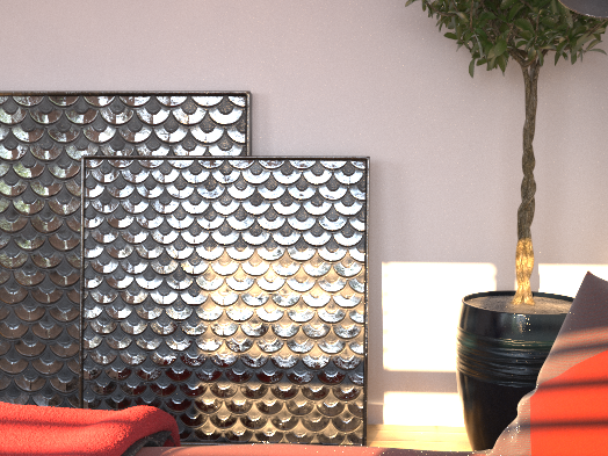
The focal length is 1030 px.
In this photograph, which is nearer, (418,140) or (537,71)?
(537,71)

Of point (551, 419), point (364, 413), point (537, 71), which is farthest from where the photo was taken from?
point (364, 413)

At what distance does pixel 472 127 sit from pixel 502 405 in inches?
40.5

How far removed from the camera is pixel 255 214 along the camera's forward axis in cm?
362

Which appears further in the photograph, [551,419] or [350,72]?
[350,72]

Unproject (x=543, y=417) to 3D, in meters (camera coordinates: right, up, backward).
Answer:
(0.38, -0.30, -1.66)

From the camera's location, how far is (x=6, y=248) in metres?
3.74

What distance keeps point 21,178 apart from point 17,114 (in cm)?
23

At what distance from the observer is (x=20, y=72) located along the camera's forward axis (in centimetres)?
377

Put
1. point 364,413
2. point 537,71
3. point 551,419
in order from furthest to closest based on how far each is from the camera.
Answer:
point 364,413 > point 537,71 > point 551,419

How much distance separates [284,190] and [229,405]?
0.78 m

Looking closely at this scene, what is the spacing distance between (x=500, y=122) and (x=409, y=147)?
339 mm

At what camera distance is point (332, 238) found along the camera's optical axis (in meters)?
3.61

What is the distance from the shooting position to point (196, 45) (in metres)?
3.74

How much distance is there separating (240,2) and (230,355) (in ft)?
4.17

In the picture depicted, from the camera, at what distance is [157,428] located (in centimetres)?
213

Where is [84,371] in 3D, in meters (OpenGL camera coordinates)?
(-0.79, -0.51, -3.64)

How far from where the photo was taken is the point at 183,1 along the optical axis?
3721 millimetres

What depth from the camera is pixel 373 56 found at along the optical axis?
12.2 feet

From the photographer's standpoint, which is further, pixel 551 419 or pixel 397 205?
pixel 397 205

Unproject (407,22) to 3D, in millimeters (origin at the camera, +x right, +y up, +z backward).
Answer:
(371, 737, -3708)

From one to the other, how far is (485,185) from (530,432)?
7.19 ft

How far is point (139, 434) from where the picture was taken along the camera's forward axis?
1946 mm
